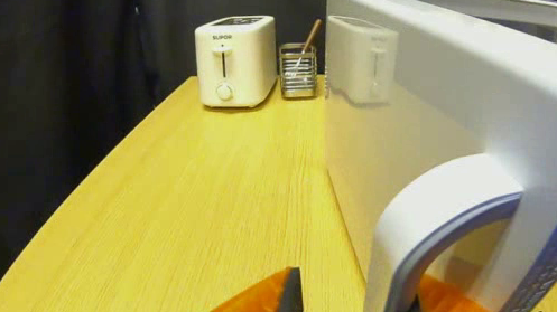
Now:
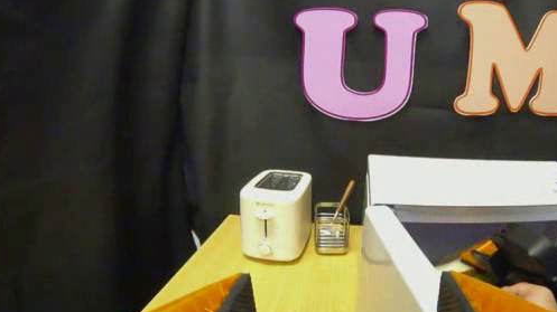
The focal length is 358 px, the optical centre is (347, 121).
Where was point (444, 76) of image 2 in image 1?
out of view
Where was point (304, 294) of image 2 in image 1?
[267, 143]
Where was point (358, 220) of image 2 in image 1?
[328, 75]
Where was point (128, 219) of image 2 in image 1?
[81, 90]
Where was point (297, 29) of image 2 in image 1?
out of view
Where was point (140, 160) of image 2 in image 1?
[93, 25]
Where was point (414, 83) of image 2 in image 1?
out of view
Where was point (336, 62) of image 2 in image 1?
out of view
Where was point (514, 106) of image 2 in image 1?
out of view
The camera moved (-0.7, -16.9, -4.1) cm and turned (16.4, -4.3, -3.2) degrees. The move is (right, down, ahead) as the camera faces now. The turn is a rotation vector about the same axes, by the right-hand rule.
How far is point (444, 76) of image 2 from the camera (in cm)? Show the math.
Match in image 1: out of view, so can't triangulate
Estimated depth ~ 81.8 cm
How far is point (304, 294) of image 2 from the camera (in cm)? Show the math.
Match in image 1: (267, 143)
Lens distortion: too large to triangulate
Estimated depth ~ 54.1 cm
